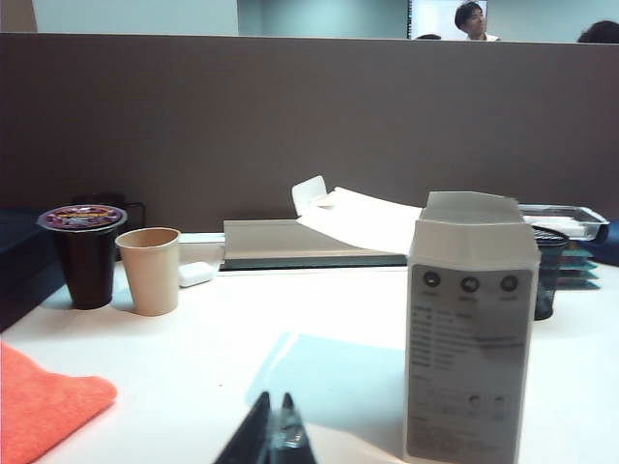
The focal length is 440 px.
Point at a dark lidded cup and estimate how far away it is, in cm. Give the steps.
Location: (85, 253)
Opposite edges: (82, 205), (82, 309)
Size in pixels = 309 - 205 = 104 px
Real size ≈ 13.2 cm
Depth = focal length · real size / size in pixels = 440 · 13.2 / 104 = 55.8 cm
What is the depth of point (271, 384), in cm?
41.9
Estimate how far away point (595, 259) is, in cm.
72.7
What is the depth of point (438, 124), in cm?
75.3
